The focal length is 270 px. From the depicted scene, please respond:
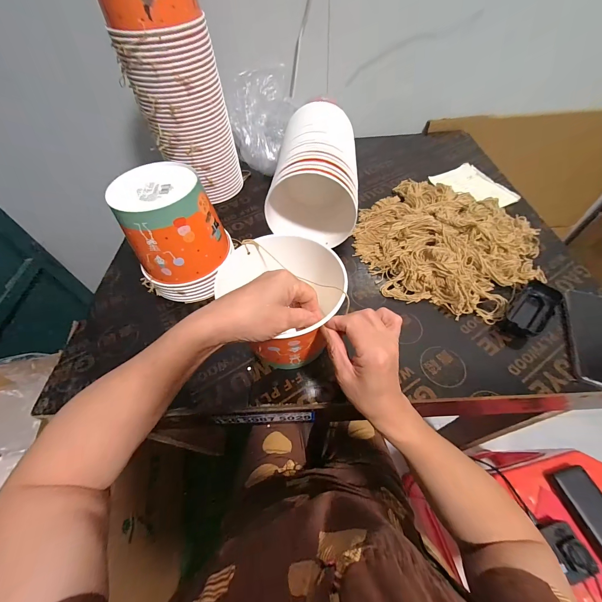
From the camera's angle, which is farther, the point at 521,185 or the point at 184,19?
the point at 521,185

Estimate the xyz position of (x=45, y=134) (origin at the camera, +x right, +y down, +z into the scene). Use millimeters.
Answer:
(-815, -531, 862)

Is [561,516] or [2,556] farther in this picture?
[561,516]

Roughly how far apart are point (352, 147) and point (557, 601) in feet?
2.32

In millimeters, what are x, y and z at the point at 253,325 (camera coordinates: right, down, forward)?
(-43, 23, 246)

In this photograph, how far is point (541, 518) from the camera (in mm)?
556

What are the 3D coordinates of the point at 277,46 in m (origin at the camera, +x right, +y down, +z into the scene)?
(-0.057, -0.618, 0.658)

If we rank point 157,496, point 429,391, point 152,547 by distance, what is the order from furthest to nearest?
point 157,496 → point 152,547 → point 429,391

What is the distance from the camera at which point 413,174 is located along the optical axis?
0.69 meters

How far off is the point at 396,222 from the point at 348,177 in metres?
0.13

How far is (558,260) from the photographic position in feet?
1.64

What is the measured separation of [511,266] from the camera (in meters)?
0.47

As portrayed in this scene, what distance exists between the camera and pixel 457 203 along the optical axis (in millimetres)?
571

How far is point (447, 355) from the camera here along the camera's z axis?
0.41 m

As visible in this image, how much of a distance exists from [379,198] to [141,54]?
0.52 m

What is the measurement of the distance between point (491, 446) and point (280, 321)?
1.47 meters

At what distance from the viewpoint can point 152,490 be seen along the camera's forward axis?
717 mm

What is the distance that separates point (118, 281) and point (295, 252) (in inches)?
14.32

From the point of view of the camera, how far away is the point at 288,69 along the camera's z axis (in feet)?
2.29

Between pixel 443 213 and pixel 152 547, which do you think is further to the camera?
pixel 152 547

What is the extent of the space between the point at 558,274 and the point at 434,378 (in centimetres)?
33.2

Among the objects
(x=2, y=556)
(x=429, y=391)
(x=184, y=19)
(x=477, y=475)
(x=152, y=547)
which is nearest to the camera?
(x=2, y=556)

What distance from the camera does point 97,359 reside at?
439 millimetres
